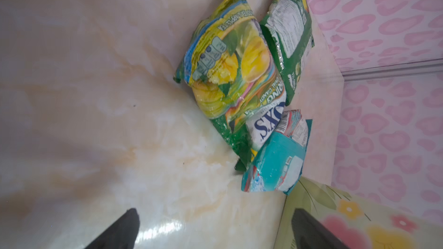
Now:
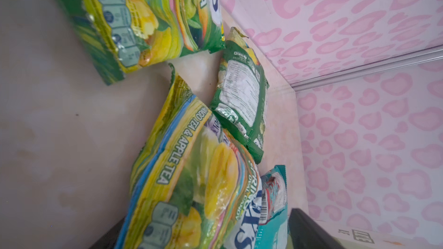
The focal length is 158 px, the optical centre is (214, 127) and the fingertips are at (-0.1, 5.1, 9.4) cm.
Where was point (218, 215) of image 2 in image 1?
[249, 81]
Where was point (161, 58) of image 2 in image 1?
out of view
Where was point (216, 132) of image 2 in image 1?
[258, 29]
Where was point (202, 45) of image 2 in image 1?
out of view
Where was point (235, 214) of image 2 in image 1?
[259, 96]
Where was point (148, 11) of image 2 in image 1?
out of view
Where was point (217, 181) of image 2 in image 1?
[252, 54]
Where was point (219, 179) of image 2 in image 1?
[253, 54]
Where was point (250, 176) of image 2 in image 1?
[277, 78]
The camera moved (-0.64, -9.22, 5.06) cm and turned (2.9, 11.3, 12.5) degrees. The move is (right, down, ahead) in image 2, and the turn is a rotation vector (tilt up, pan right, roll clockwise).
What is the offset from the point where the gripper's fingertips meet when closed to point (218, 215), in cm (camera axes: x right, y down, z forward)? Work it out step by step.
Match in image 1: (249, 81)
Lens distortion: small, but non-square pixels can throw off triangulation
Depth ≈ 9.4 cm
Right of the camera ≈ 0.3 cm
Down from the camera ≈ 4.9 cm
Offset = (right, down, depth) - fingertips = (0.3, 4.9, 9.4) - (-0.1, 5.1, 9.4) = (0.4, -0.2, 0.0) cm
Would closing now pinch that exact spot? yes
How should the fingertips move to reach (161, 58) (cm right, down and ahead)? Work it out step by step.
Match in image 1: out of view, so can't triangulate
Depth ≈ 10.2 cm
Right of the camera ≈ -3.4 cm
Down from the camera ≈ -4.2 cm
Offset = (right, down, depth) - fingertips = (-3.4, -4.2, 10.2) - (-0.1, 5.1, 9.4) = (-3.3, -9.3, 0.8) cm
Would closing now pinch that exact spot? no
